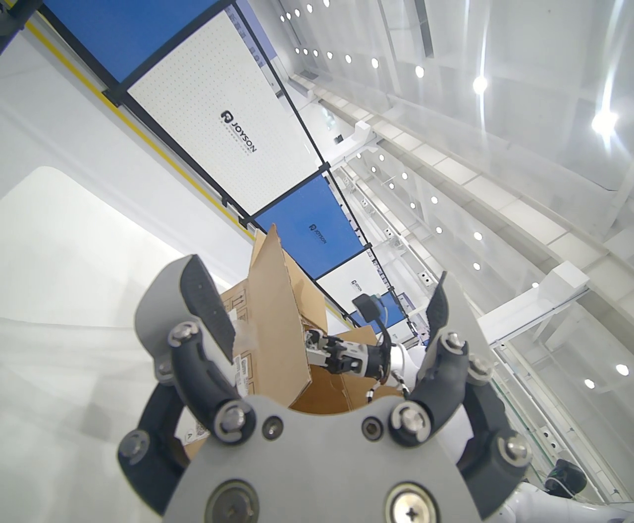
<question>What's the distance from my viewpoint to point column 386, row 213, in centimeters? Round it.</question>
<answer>728 cm from the camera.</answer>
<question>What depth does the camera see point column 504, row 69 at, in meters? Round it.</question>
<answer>Maybe 3.41 m.</answer>
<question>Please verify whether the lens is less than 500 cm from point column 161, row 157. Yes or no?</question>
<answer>yes</answer>
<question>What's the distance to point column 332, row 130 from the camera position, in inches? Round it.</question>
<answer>Depth: 293 in.</answer>
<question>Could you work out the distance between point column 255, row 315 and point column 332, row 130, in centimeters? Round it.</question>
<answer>That's roughly 827 cm.</answer>
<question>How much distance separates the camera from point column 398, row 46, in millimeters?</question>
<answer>4897 mm or so.</answer>
